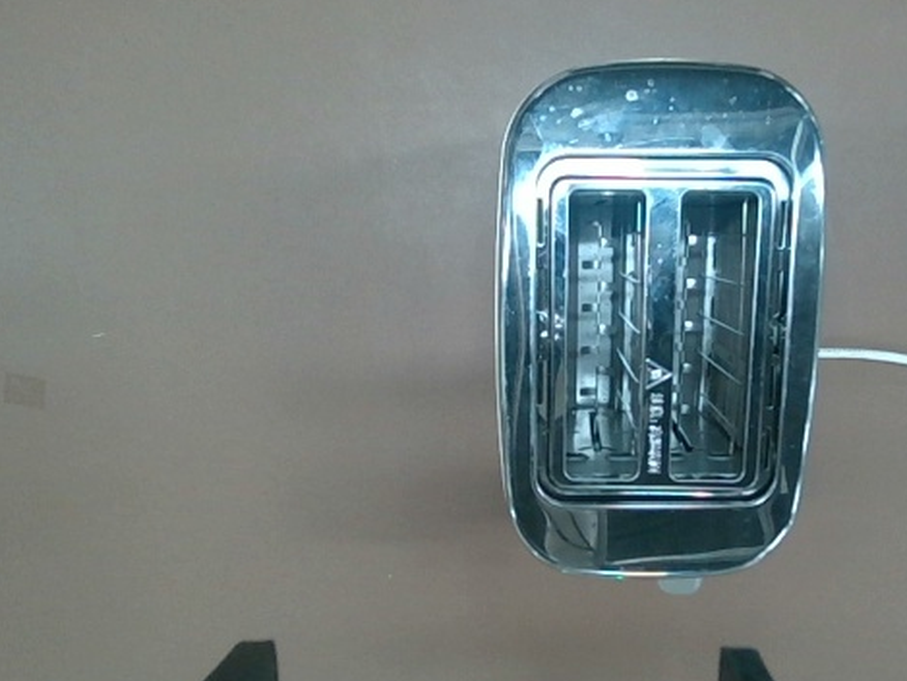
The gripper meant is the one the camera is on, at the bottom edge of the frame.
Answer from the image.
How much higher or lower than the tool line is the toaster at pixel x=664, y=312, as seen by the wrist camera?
The up/down move of the end effector in its own frame that lines it up with the toaster at pixel x=664, y=312 is 0.075 meters up.
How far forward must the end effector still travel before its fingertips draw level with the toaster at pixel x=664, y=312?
The toaster at pixel x=664, y=312 lies ahead of the gripper tips, along the gripper axis, by 0.205 meters.
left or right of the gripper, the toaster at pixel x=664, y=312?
In this image, the toaster at pixel x=664, y=312 sits on the gripper's right.
